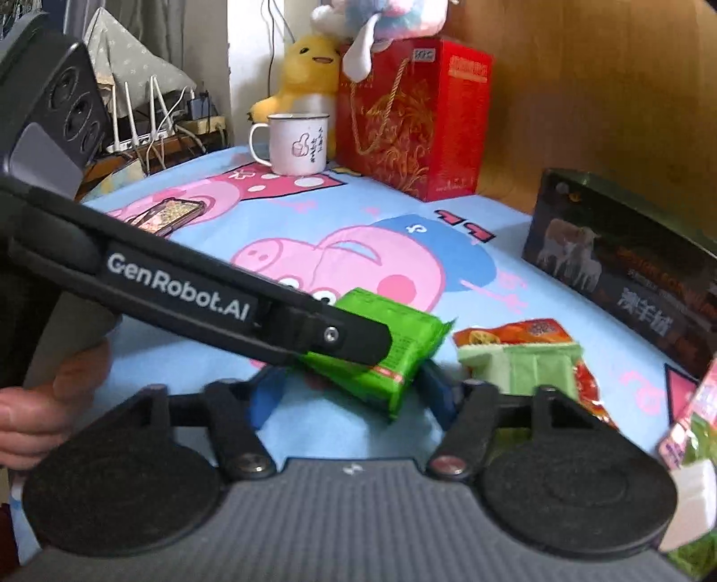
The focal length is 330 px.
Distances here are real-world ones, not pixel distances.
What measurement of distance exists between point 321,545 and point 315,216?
30.7cm

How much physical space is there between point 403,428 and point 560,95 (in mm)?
408

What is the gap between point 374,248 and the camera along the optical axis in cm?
27.2

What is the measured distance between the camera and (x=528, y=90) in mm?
326

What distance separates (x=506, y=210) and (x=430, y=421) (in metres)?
0.321

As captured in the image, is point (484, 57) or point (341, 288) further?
point (484, 57)

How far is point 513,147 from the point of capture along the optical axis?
1.259 ft

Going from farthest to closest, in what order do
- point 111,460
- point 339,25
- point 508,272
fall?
point 339,25, point 508,272, point 111,460

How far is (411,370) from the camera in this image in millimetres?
140

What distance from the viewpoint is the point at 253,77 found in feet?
2.140

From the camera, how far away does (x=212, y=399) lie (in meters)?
0.082

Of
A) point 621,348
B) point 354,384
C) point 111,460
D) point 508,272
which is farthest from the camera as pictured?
point 508,272

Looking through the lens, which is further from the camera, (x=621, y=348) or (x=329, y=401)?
(x=621, y=348)

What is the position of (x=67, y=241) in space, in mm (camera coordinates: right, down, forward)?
(-57, -9, 49)

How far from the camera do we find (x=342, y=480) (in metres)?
0.053

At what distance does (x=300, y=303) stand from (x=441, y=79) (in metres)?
0.325

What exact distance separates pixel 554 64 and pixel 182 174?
554mm

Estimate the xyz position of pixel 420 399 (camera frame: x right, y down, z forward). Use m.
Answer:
(0.034, 0.053, 0.150)

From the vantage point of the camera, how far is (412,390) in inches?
6.12

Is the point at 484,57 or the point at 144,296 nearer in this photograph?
the point at 144,296

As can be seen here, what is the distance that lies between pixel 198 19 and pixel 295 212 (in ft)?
2.633

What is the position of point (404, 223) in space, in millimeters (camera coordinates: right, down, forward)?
(53, -61, 313)

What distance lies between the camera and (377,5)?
29.2 cm
